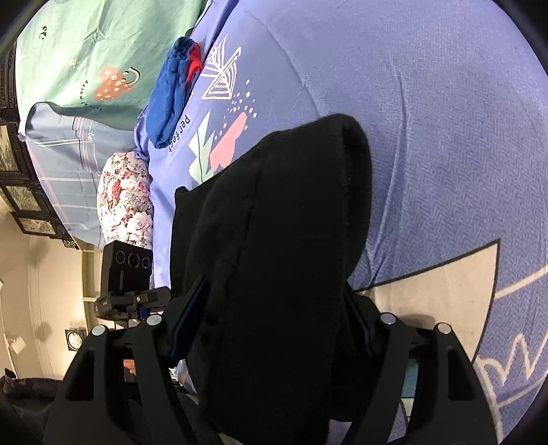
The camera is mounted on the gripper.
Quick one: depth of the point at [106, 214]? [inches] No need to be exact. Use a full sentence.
From the lens, the point at [106, 214] is about 25in away.
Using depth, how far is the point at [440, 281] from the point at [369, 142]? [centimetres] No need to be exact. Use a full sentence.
The direct distance between the point at [440, 281] and the point at [369, 142] works out to 8cm.
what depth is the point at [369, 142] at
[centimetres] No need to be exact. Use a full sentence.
The point at [369, 142] appears at a camera distance of 10cm.
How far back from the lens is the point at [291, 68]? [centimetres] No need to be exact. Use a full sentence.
Relative to the camera, the point at [291, 68] sits at a depth of 15cm.
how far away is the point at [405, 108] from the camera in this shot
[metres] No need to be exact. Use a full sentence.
Looking through the camera, the point at [405, 108] is about 0.08m away.
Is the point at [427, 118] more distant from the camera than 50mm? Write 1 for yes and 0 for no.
1
